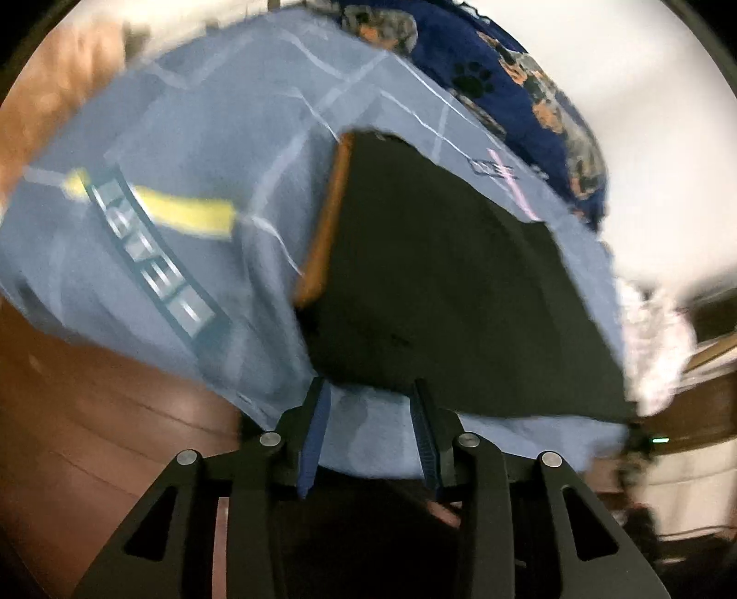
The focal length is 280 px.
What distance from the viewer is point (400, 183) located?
179 millimetres

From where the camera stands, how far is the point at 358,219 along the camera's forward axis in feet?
0.520

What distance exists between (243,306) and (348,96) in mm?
231

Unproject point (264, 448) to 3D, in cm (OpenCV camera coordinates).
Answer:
(-2.9, 4.0, 7.0)

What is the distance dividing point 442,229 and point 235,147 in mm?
156

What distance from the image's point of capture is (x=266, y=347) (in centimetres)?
13.9

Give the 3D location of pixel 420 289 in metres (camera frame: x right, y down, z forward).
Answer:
(0.033, -0.012, 0.175)

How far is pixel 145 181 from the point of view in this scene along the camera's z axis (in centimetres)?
12.1

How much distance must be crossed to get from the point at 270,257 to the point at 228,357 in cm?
5.5

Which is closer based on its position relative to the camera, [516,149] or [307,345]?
[307,345]

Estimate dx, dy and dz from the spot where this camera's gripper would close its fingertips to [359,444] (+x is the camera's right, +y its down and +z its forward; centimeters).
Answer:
(-0.5, 4.0, 1.4)

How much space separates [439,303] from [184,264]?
15.7 cm

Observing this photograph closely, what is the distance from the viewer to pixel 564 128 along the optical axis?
0.366 meters

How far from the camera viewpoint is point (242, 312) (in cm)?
13.8

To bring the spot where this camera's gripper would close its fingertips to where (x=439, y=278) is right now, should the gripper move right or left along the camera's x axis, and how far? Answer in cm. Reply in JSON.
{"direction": "right", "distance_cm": 4.8}

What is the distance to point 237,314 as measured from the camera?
0.137m

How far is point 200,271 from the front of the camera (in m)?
0.131

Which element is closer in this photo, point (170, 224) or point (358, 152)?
point (170, 224)

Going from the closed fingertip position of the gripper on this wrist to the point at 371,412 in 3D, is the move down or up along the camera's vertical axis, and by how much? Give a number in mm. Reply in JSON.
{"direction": "down", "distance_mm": 23}

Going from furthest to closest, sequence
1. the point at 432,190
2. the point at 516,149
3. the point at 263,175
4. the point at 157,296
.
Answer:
the point at 516,149 → the point at 432,190 → the point at 263,175 → the point at 157,296

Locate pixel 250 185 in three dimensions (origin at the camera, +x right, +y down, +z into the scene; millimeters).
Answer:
(-69, -73, 146)

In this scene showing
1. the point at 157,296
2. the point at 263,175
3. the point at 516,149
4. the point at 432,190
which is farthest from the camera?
the point at 516,149

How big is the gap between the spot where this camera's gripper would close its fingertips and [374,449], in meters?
0.048

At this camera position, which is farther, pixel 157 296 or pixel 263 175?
pixel 263 175

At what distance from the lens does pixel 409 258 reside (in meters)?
0.174

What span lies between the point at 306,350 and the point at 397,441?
7.6 cm

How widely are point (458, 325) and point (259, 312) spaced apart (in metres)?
0.129
